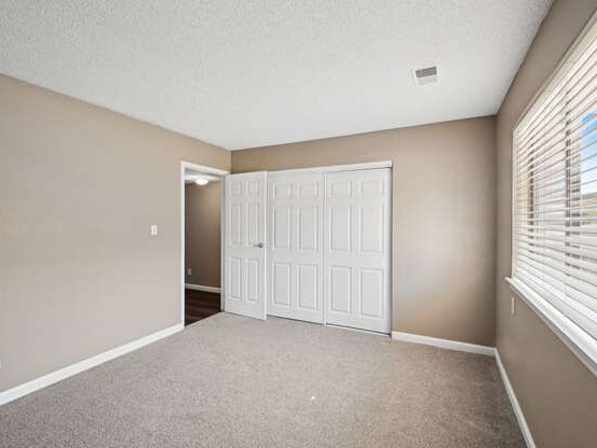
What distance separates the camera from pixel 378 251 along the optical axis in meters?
3.51

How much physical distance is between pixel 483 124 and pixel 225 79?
248cm

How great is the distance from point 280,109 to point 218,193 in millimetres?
3100

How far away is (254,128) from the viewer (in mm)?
3512

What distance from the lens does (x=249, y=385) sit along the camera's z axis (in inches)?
97.8

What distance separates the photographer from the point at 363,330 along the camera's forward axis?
3.60 meters

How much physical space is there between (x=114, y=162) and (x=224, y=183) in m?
1.58

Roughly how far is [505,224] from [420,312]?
50.7 inches

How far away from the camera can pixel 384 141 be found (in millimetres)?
3452

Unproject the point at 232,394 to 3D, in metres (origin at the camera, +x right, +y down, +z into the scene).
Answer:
(-0.49, 1.30, 2.35)

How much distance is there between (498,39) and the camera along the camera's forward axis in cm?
171

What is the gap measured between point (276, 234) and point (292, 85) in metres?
2.15

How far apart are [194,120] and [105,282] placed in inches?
71.6

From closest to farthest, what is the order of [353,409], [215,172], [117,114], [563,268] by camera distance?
1. [563,268]
2. [353,409]
3. [117,114]
4. [215,172]

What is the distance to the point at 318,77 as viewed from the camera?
225cm

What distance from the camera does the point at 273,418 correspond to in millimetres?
2058

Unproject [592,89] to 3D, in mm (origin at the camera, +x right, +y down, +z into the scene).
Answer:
(1144, -521, 1111)

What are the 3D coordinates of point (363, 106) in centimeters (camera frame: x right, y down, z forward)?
(60, -109, 278)

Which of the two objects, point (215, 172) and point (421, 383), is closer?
point (421, 383)

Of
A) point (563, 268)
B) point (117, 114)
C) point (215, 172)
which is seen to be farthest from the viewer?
point (215, 172)

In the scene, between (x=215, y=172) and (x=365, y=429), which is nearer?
(x=365, y=429)

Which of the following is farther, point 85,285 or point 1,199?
point 85,285

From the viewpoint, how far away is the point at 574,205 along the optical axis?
133 cm
